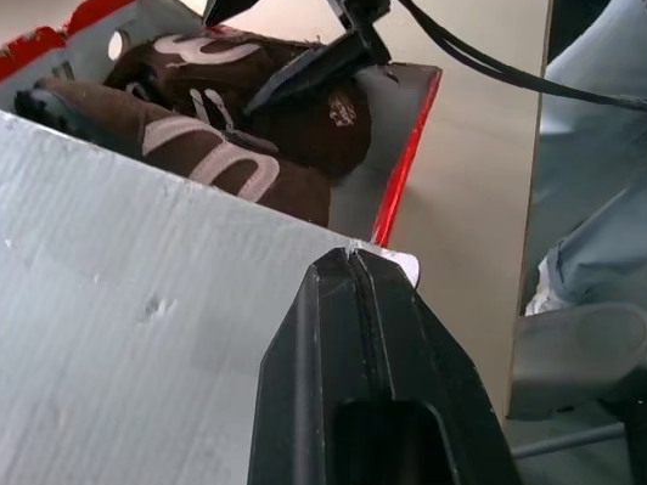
[request] Point to any shoes, then give the depth in centimetres.
[reply] 237,114, 24.3 cm
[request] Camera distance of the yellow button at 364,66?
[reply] I don't see a yellow button.
